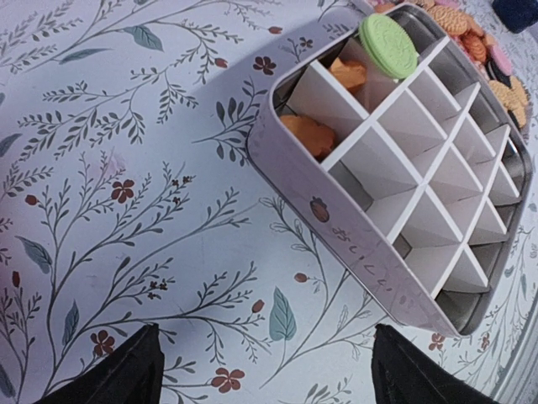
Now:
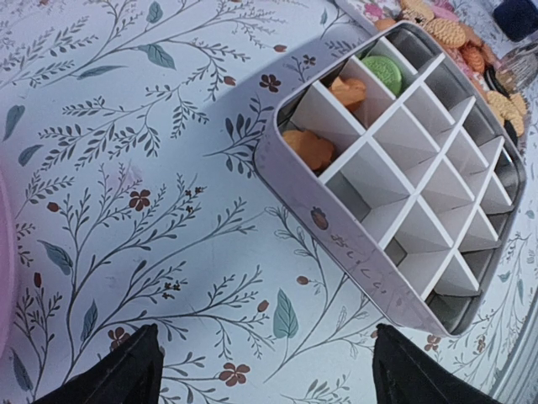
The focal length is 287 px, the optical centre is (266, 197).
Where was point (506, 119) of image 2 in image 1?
[509, 109]
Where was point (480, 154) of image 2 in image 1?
[487, 142]
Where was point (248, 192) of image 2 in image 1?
[241, 181]
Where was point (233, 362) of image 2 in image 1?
[226, 367]
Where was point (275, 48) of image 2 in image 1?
[270, 30]
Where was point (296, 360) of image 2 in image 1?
[294, 364]
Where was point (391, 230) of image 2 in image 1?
[399, 222]
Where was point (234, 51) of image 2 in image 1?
[227, 33]
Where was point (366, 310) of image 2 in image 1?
[369, 308]
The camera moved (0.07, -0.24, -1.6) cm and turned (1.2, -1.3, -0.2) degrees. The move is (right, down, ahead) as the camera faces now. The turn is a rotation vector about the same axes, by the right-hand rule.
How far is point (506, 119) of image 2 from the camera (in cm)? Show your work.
Same point in image 1: (509, 109)
Lens distortion: too large to triangulate
Depth by eye ≈ 25.5 cm
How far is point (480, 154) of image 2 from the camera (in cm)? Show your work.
Same point in image 1: (487, 142)
Lens distortion: too large to triangulate
Depth by eye ≈ 17.9 cm
